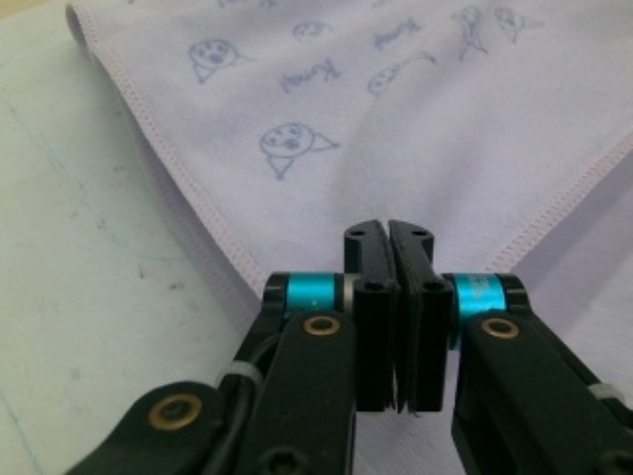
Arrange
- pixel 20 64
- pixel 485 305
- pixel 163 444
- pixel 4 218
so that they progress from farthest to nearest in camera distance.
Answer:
1. pixel 20 64
2. pixel 4 218
3. pixel 485 305
4. pixel 163 444

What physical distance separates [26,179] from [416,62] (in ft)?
0.581

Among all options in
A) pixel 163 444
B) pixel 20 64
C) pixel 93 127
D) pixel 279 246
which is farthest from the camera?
pixel 20 64

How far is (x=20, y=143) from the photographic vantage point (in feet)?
0.654

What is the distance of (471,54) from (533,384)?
7.30 inches

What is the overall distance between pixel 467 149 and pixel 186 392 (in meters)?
0.152

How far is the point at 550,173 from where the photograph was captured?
16.9cm

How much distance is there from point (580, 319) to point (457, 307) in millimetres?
93

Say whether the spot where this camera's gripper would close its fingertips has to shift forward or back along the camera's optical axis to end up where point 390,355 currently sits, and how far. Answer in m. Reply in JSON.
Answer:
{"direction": "back", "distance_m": 0.029}

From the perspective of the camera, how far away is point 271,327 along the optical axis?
0.269 feet

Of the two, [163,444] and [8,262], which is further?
[8,262]

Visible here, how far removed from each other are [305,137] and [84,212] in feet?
0.308

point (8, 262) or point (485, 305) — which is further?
point (8, 262)

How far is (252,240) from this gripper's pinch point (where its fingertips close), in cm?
5.2

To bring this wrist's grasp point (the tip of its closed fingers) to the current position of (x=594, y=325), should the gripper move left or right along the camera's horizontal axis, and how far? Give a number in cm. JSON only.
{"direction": "right", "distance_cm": 8.1}

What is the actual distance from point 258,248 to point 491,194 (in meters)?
0.094

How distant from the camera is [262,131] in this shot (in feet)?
0.589

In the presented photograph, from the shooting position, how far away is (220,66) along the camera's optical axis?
0.192m

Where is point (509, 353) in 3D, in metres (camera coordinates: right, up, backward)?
(0.030, -0.018, -0.065)

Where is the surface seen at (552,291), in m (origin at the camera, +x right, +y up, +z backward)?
(0.086, -0.020, -0.151)

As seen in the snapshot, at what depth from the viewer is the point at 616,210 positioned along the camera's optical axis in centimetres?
16.9

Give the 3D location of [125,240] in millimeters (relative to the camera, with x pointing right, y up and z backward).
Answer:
(-73, -1, -170)

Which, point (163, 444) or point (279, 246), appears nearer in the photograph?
point (163, 444)

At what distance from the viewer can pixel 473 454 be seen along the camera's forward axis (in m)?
0.070

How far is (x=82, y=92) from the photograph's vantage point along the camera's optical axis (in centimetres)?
21.7

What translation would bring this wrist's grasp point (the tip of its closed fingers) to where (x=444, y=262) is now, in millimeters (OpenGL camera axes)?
(29, -1, -39)

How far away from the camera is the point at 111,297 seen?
0.514 ft
